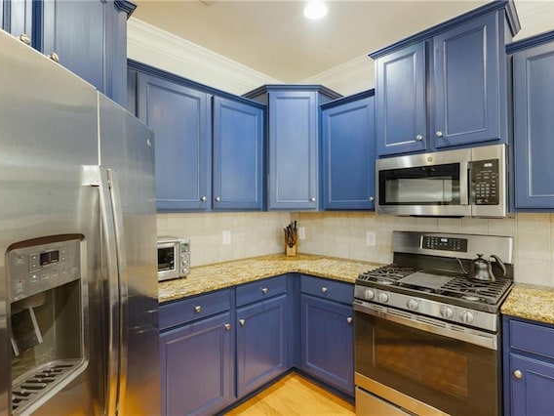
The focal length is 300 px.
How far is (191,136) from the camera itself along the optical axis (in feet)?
7.06

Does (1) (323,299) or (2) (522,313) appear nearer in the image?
(2) (522,313)

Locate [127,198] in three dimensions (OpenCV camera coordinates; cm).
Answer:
(-49, -3, 101)

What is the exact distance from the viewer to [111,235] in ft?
2.79

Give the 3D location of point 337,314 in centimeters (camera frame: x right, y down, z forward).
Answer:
(44, 76, 214)

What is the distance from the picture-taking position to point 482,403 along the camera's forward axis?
1.44 m

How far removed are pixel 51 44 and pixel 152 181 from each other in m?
0.56

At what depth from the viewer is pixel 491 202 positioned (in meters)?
1.63

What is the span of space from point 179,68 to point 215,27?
455mm

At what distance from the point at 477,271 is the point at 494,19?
144 centimetres

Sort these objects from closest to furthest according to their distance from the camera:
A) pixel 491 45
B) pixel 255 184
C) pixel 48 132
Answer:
pixel 48 132, pixel 491 45, pixel 255 184

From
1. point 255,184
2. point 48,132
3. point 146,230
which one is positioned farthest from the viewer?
point 255,184

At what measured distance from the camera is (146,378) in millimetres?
1162

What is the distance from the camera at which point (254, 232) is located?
9.67 feet

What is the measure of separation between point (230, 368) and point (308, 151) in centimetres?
175

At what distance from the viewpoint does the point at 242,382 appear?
2069 millimetres

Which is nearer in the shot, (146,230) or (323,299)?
(146,230)

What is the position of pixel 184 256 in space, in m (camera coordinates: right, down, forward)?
(-0.61, 0.32, 2.03)

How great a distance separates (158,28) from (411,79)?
185 cm

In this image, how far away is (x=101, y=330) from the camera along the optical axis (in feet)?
2.75

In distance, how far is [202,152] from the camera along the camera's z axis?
221cm

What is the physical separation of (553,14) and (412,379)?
7.76ft

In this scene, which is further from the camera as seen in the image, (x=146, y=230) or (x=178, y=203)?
(x=178, y=203)
